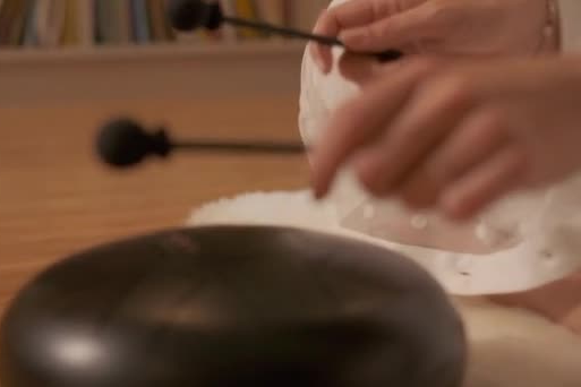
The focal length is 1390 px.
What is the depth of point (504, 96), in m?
0.611
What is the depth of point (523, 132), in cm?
61.3
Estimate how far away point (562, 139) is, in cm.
62.9
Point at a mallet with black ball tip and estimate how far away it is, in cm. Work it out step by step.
Location: (160, 143)
Edge pixels: (96, 143), (305, 149)
Size in pixels = sqrt((305 - 96)^2 + (149 - 143)^2) = 209 px
Actual size: about 10.5 cm
Distance = focal length * actual size / size in pixels = 1390 * 10.5 / 209 = 69.8 cm
